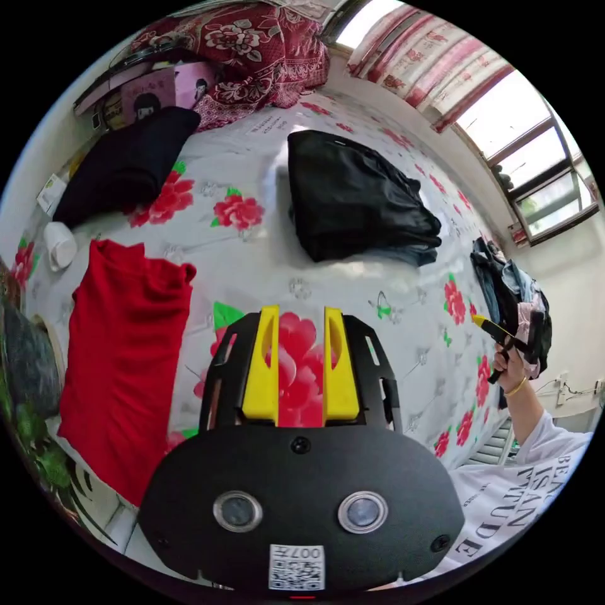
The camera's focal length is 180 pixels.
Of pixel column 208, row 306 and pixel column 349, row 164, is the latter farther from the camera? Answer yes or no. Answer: yes
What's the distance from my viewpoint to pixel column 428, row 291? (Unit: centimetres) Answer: 34.7 cm, roughly.
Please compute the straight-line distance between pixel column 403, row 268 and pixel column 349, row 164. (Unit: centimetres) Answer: 22.5 cm
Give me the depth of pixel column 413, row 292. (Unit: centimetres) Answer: 32.5 cm or so.
